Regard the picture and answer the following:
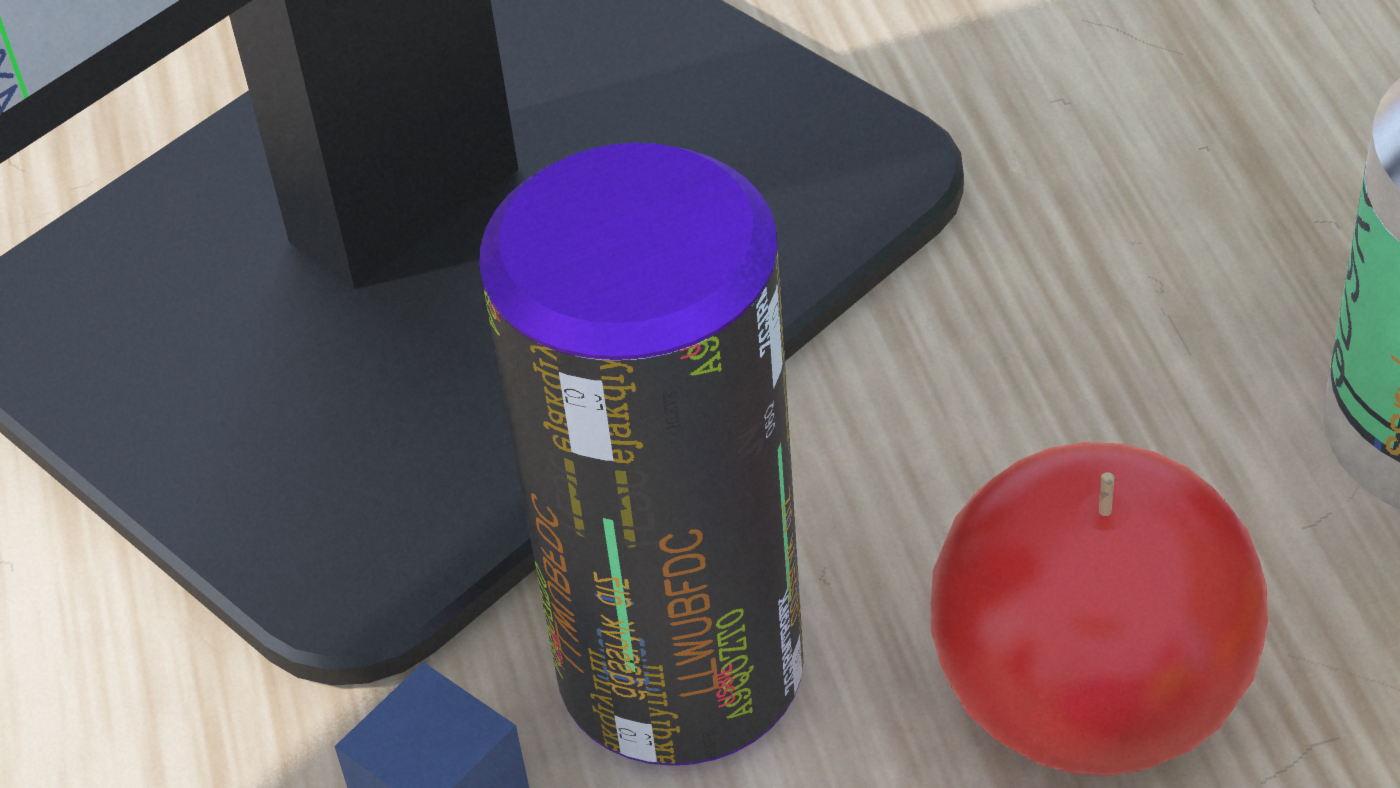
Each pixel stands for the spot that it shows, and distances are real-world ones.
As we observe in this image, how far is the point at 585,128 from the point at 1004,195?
10.8cm

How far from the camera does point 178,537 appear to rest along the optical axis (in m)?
0.569

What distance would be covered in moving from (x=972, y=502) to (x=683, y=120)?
0.583ft

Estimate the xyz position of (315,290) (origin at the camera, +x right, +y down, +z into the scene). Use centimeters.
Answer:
(-9.4, -2.5, 61.8)

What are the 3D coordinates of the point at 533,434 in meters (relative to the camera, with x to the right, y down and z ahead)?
(-0.030, 0.007, 0.462)

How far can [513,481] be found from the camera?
0.574m

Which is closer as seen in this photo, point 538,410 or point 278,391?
point 538,410

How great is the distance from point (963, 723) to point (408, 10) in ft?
0.671

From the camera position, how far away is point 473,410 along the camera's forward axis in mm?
589

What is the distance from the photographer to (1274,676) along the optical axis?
1.761 feet

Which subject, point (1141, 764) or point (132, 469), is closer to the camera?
point (1141, 764)

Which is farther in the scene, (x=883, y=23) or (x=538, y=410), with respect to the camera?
(x=883, y=23)

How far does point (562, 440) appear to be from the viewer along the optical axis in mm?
456

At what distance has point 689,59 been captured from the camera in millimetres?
666

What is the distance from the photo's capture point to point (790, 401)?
0.597m

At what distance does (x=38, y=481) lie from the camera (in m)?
0.597

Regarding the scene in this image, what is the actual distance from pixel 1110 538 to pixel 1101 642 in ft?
0.066
